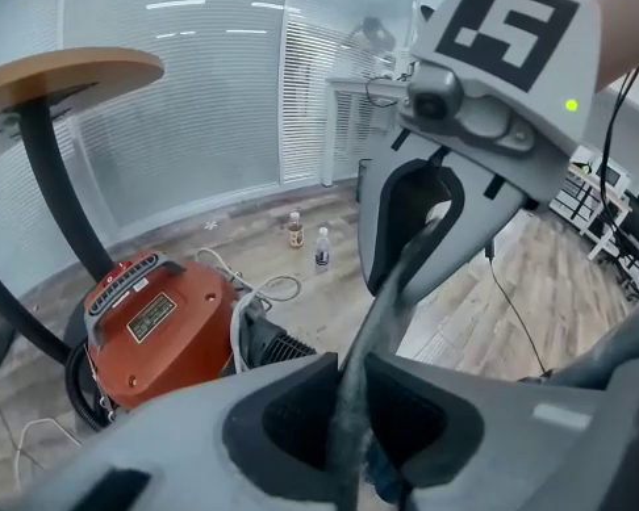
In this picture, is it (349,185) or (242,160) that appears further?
(349,185)

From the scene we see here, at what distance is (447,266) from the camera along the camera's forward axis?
0.095m

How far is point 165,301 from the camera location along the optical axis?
0.686 feet

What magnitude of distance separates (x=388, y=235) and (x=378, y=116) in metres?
1.690

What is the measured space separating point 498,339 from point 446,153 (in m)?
0.906

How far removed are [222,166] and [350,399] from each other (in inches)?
51.47

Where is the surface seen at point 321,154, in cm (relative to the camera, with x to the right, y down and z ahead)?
(0.1, -74.8, 137.5)

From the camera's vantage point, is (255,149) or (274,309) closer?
(274,309)

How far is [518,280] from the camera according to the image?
814 millimetres

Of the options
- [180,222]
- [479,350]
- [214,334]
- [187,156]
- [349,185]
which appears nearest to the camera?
[214,334]

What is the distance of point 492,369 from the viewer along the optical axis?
493mm

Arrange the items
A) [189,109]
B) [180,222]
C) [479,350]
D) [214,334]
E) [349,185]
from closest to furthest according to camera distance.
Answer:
[214,334] → [479,350] → [189,109] → [180,222] → [349,185]

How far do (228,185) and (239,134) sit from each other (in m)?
0.323

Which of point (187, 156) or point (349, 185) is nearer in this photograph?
point (187, 156)

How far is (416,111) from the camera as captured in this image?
3.29 inches

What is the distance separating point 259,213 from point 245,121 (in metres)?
0.538

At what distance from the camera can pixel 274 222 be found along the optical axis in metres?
1.111

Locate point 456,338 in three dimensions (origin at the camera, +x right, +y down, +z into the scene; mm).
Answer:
(510, 318, 605)

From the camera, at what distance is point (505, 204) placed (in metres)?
0.071

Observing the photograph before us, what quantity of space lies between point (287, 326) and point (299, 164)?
1.116 metres

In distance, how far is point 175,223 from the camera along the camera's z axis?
108.1 cm

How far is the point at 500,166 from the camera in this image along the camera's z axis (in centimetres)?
6.8

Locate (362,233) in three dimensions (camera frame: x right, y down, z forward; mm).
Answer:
(30, -16, 135)
